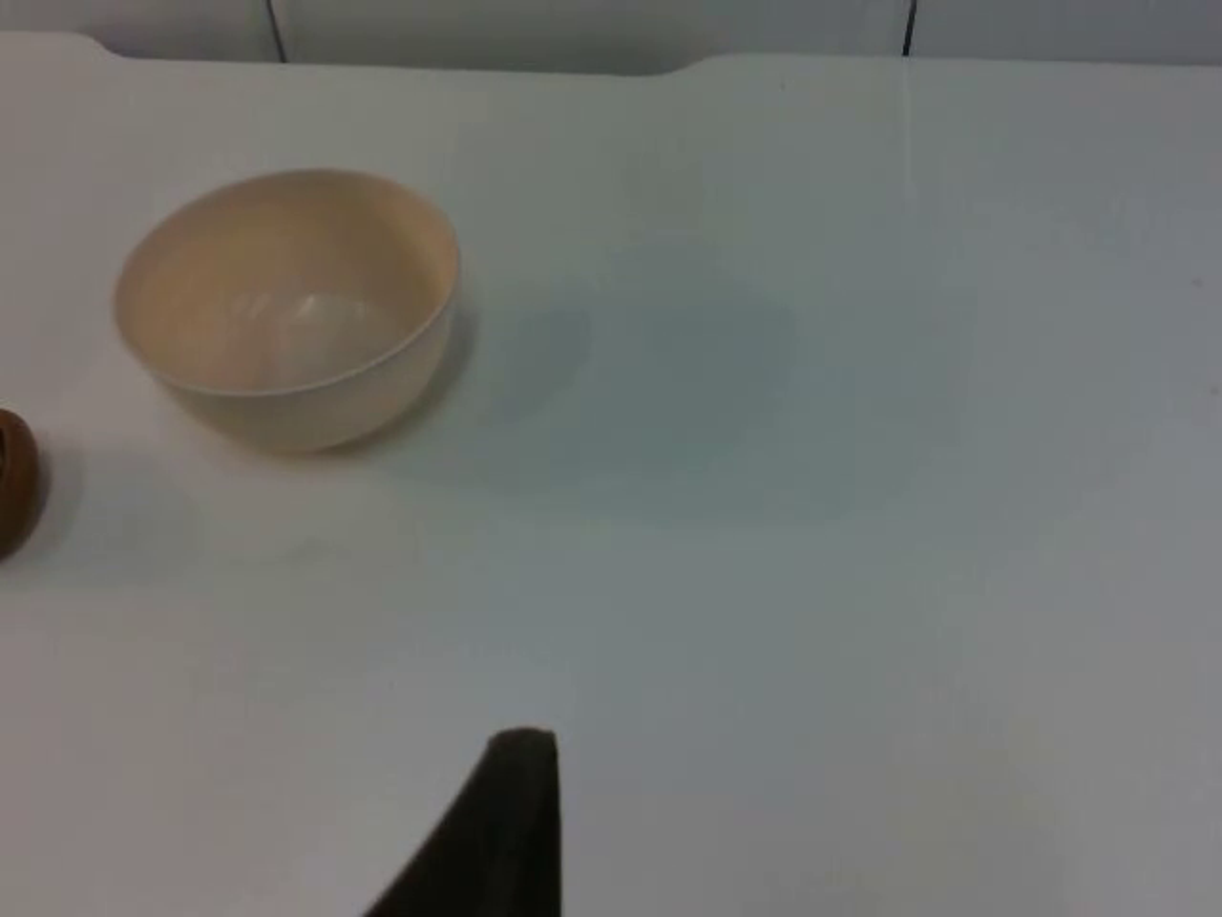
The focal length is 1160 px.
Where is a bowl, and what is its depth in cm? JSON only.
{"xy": [289, 308], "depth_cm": 56.8}
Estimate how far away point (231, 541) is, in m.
0.492
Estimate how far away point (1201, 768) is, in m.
0.411
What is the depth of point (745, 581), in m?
0.469
